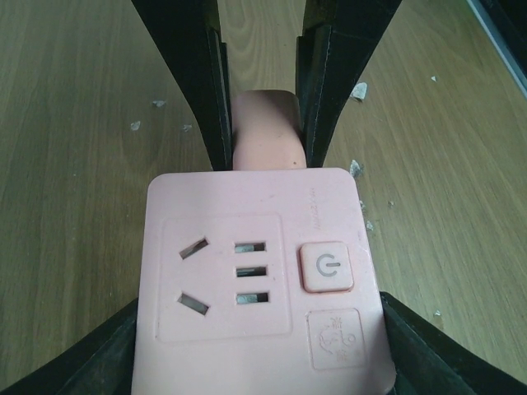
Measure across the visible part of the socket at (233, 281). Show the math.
True size ≈ 5.7 cm
Endpoints: (140, 281), (375, 281)
Apparent size = 375 − 140 = 235 px
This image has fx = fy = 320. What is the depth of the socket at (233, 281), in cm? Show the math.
Depth = focal length × true size ÷ apparent size = 320 × 5.7 ÷ 235 = 7.8 cm
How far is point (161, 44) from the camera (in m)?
0.088
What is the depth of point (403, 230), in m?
0.180
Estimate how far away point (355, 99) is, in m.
0.218
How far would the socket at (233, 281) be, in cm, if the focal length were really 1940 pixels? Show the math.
Depth = focal length × true size ÷ apparent size = 1940 × 5.7 ÷ 235 = 47.1 cm
